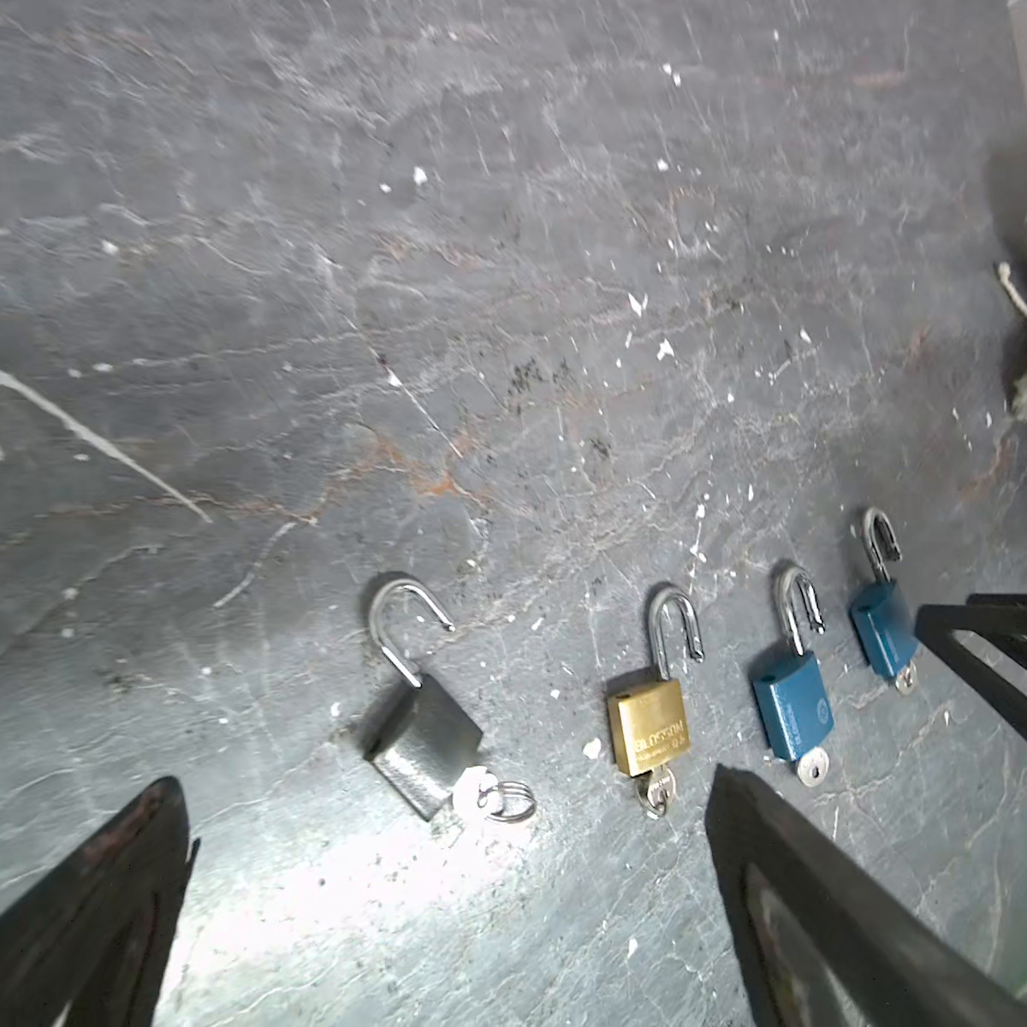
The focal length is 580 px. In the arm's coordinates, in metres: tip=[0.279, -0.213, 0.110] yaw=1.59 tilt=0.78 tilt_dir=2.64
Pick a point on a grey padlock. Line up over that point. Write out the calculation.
Grey padlock: pixel (424, 743)
Going straight down, the gripper lands at: (312, 717)
Error right in the image ~ 0.033 m
Error up in the image ~ -0.008 m
Image right, in the arm's axes = (cos(yaw), sin(yaw)) = (cos(1.59), sin(1.59)) = (-0.019, 1.000)
Image up, in the arm's axes = (-sin(yaw), cos(yaw)) = (-1.000, -0.019)
Move = error right * image right + error up * image up = 0.033 * (-0.019, 1.000) + (-0.008) * (-1.000, -0.019) = (0.007, 0.033) m
Goal = tip + move = (0.279, -0.213) + (0.007, 0.033) = (0.286, -0.180) m
Length of the move = sqrt(0.007**2 + 0.033**2) = 0.034 m
Lined up before moving (within 0.02 m)? 0.034 >= 0.02, so no
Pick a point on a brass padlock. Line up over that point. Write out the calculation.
Brass padlock: pixel (649, 724)
Going straight down, the gripper lands at: (312, 717)
Error right in the image ~ 0.131 m
Error up in the image ~ -0.011 m
Image right, in the arm's axes = (cos(yaw), sin(yaw)) = (cos(1.59), sin(1.59)) = (-0.019, 1.000)
Image up, in the arm's axes = (-sin(yaw), cos(yaw)) = (-1.000, -0.019)
Move = error right * image right + error up * image up = 0.131 * (-0.019, 1.000) + (-0.011) * (-1.000, -0.019) = (0.009, 0.131) m
Goal = tip + move = (0.279, -0.213) + (0.009, 0.131) = (0.288, -0.082) m
Length of the move = sqrt(0.009**2 + 0.131**2) = 0.131 m
Lined up before moving (within 0.02 m)? 0.131 >= 0.02, so no
